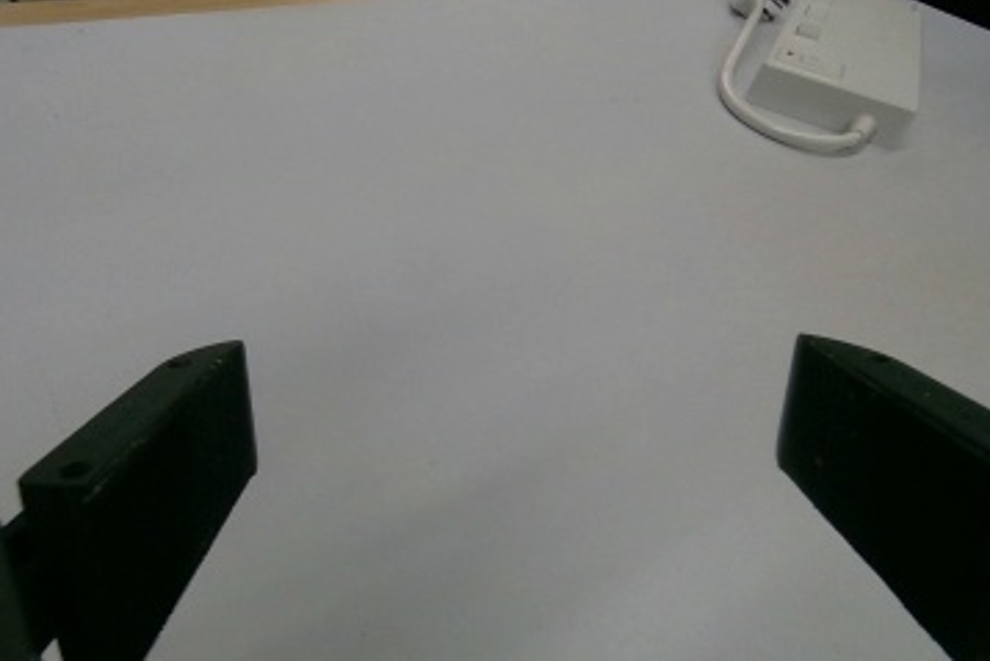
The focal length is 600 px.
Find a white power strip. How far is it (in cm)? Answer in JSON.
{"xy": [839, 73], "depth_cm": 34.1}
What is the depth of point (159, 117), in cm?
28.0
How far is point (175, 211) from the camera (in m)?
0.238
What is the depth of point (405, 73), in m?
0.337
